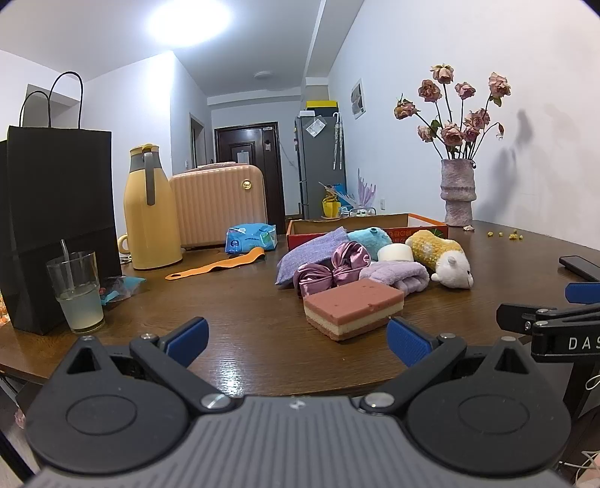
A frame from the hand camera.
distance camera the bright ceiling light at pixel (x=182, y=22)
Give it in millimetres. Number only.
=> 1927
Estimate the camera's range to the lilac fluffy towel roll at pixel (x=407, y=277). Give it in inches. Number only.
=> 14.5
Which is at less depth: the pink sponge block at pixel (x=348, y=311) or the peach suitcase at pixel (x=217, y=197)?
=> pink sponge block
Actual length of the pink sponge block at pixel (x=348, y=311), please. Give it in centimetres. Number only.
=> 11.3
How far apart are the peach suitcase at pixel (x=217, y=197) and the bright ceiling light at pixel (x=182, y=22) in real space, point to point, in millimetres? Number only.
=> 2584
